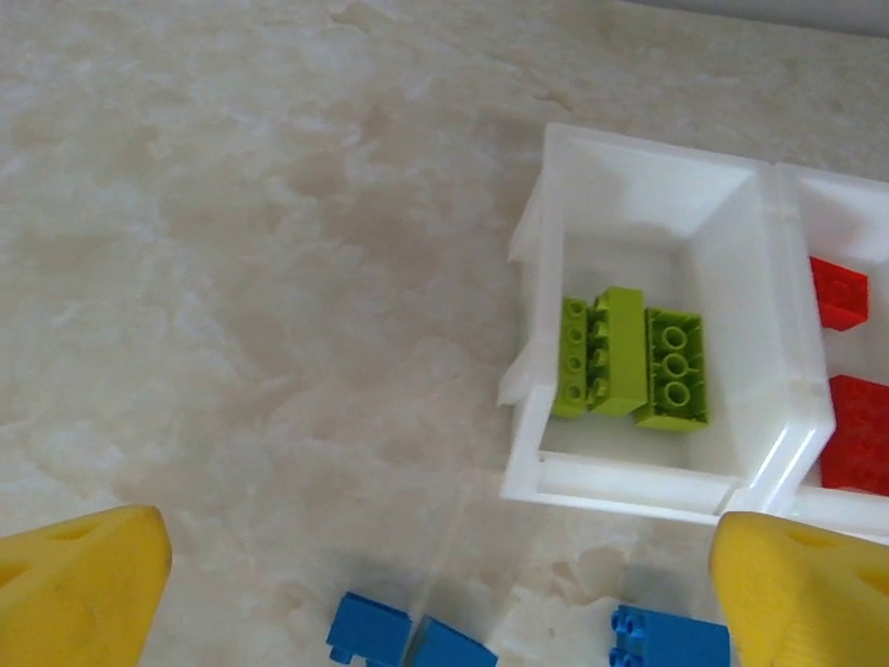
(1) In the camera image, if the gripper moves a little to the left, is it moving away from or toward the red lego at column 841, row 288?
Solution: away from
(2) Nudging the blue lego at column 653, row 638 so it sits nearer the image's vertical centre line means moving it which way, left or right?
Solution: left
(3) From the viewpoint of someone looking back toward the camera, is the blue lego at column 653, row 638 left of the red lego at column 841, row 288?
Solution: no
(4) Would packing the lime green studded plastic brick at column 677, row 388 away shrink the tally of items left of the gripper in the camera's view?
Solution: no
